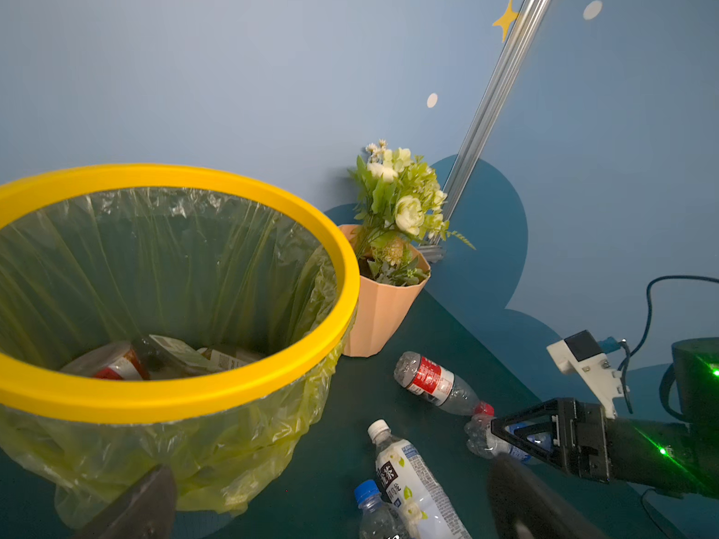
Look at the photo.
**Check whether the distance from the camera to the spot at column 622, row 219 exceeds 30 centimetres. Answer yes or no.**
Yes.

